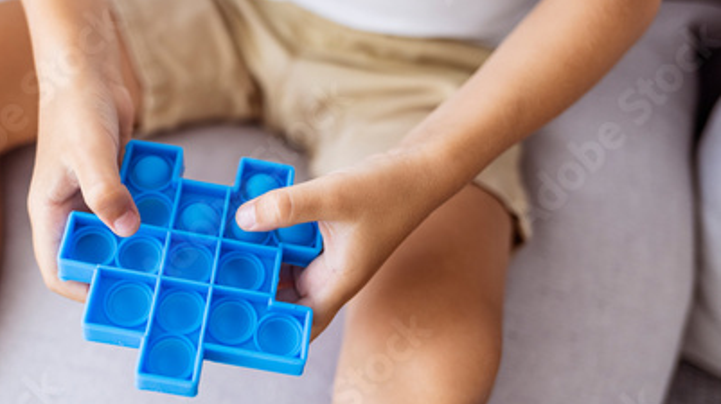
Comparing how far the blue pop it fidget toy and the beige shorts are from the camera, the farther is the beige shorts.
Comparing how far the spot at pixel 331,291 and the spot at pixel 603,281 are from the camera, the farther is the spot at pixel 603,281.
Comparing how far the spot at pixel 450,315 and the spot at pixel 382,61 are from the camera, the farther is the spot at pixel 382,61.
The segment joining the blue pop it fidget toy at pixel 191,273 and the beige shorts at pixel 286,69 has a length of 196 millimeters.
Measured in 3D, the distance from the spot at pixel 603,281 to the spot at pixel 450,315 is 131 millimeters.
